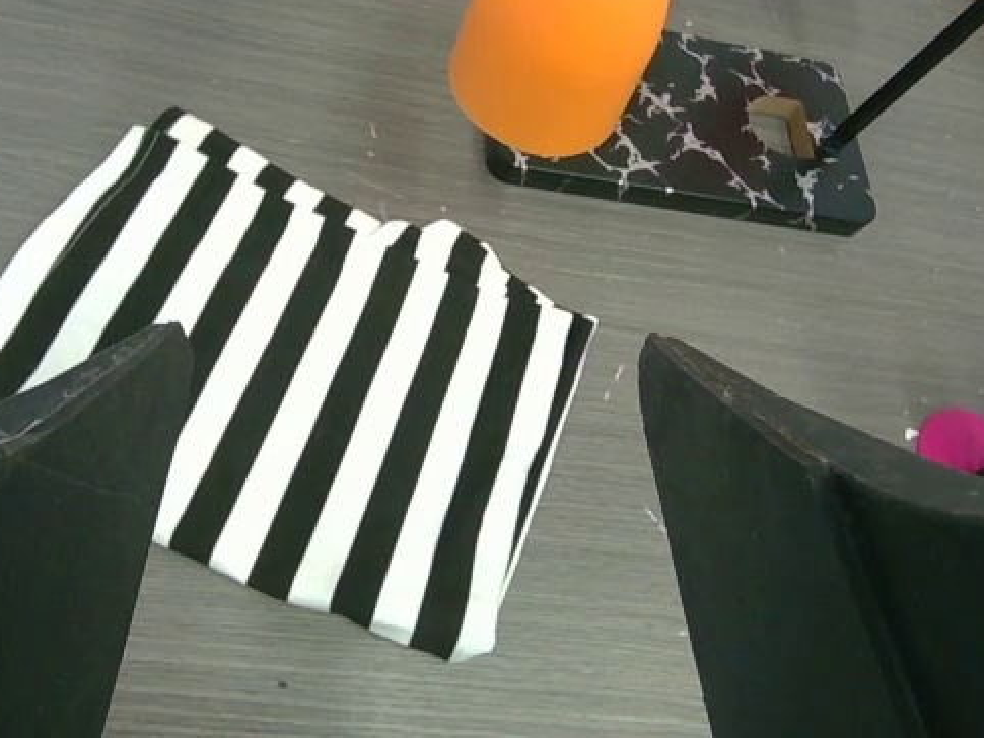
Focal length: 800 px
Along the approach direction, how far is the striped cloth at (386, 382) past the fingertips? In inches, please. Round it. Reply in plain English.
Around 5 in forward.

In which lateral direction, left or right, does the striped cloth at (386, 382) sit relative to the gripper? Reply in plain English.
Easy: left.

